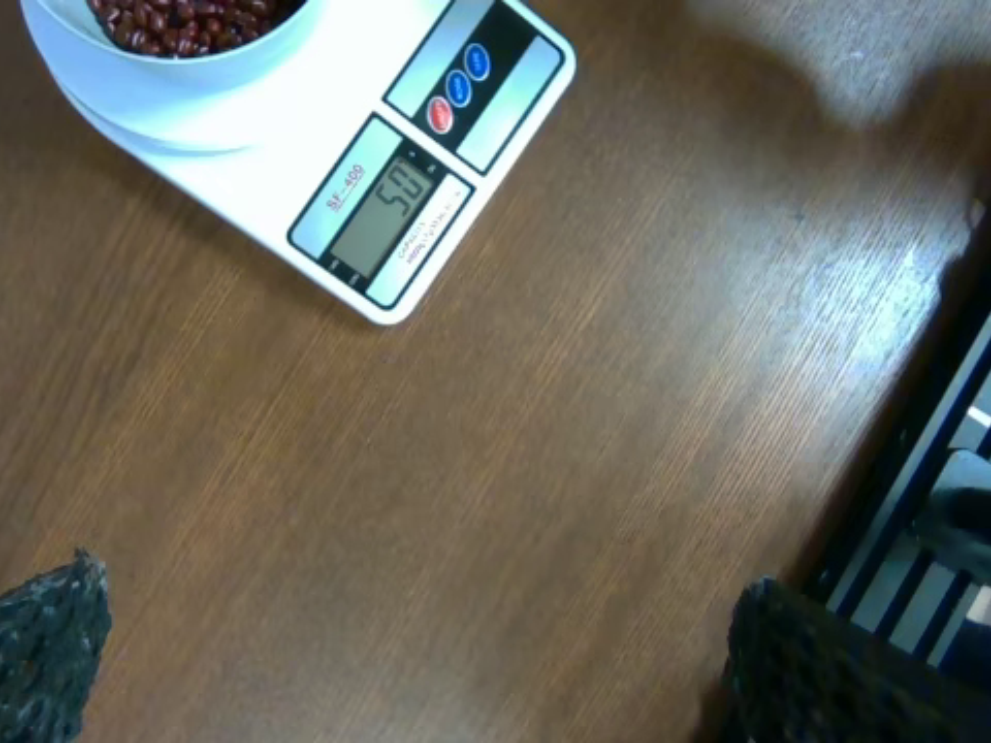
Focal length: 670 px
how much to move the arm left or right and up or down so it lines up with the scale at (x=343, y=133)
(Unit: inches) Return JSON. Positive means right and up.
Answer: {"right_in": -1.5, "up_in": 1.5}
What is the depth gap between the gripper fingertips and the scale, along the approach direction only in inches? Return JSON.
Answer: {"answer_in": 9.1}
